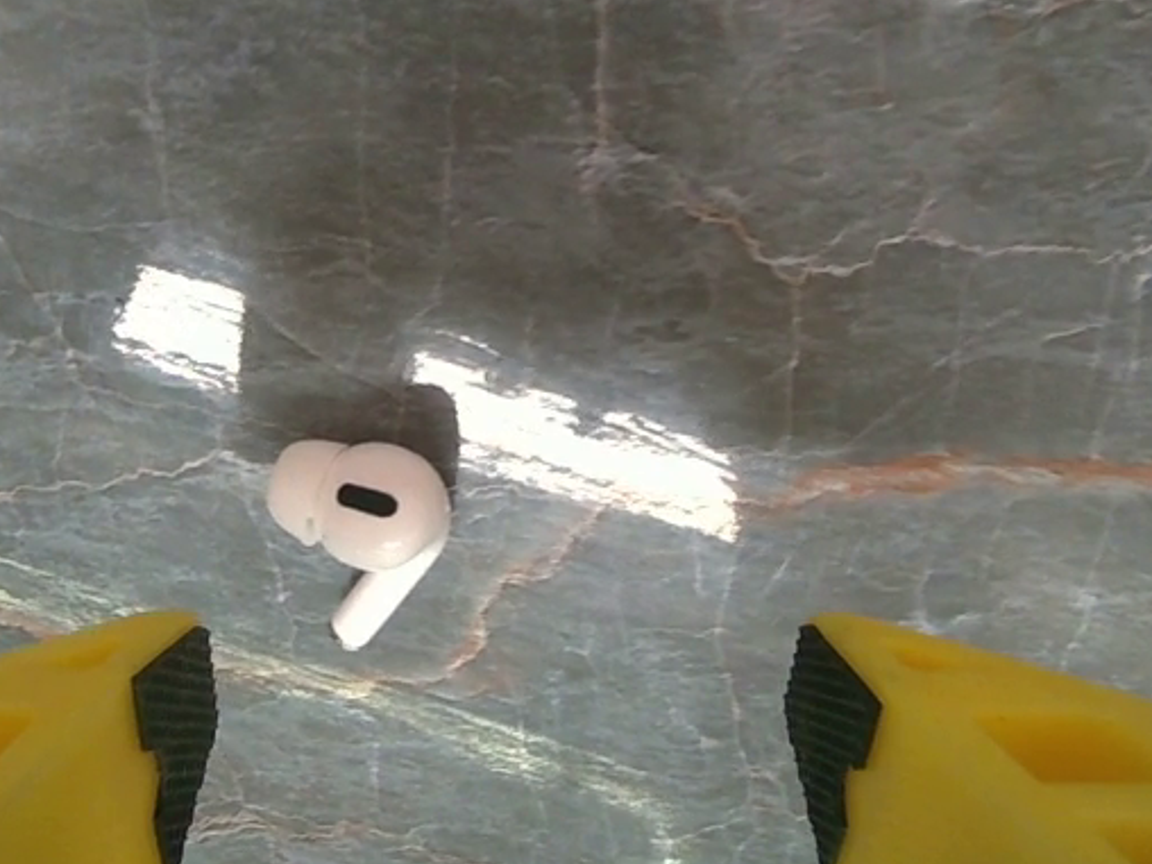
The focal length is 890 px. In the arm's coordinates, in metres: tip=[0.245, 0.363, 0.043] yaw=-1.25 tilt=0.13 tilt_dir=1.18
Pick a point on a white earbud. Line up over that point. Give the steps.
White earbud: pixel (368, 502)
Going straight down, the gripper lands at: (518, 516)
Error right in the picture ≈ -0.017 m
Error up in the picture ≈ 0.009 m
Picture right, in the arm's axes = (cos(yaw), sin(yaw)) = (cos(-1.25), sin(-1.25)) = (0.315, -0.949)
Picture up, in the arm's axes = (-sin(yaw), cos(yaw)) = (0.949, 0.315)
Move = error right × picture right + error up × picture up = -0.017 × (0.315, -0.949) + 0.009 × (0.949, 0.315) = (0.003, 0.019) m
New position = tip + move = (0.245, 0.363) + (0.003, 0.019) = (0.248, 0.382) m
Length of the move = √(0.003² + 0.019²) = 0.019 m
Lined up already (within 0.02 m)? 0.019 < 0.02, so yes
